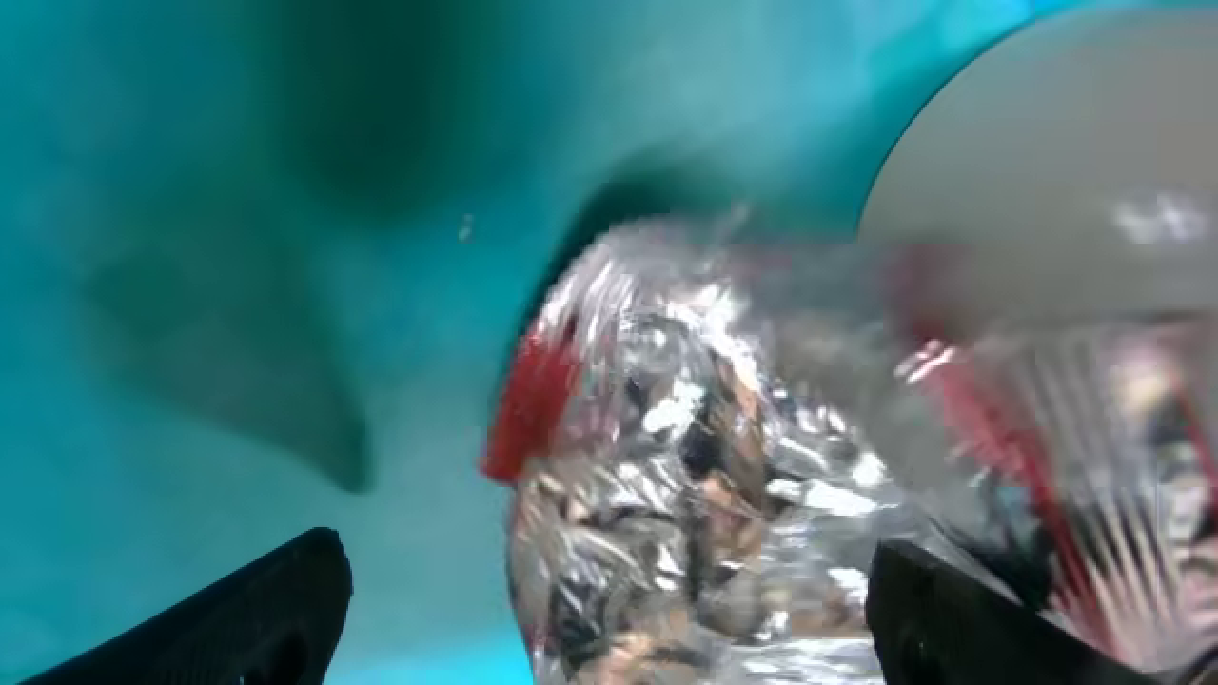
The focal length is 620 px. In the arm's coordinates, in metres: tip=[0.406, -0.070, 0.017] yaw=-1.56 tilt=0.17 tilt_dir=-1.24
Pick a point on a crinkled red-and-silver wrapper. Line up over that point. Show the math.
Crinkled red-and-silver wrapper: pixel (705, 474)
Spot straight below the gripper: (605, 557)
Error right in the image ≈ 0.016 m
Error up in the image ≈ 0.013 m
Image right, in the arm's axes = (cos(yaw), sin(yaw)) = (cos(-1.56), sin(-1.56)) = (0.011, -1.000)
Image up, in the arm's axes = (-sin(yaw), cos(yaw)) = (1.000, 0.011)
Move = error right × image right + error up × image up = 0.016 × (0.011, -1.000) + 0.013 × (1.000, 0.011) = (0.013, -0.016) m
Goal = tip + move = (0.406, -0.070) + (0.013, -0.016) = (0.419, -0.086) m
Length of the move = √(0.013² + (-0.016)²) = 0.021 m
Lined up before moving (within 0.02 m)? 0.021 ≥ 0.02, so no
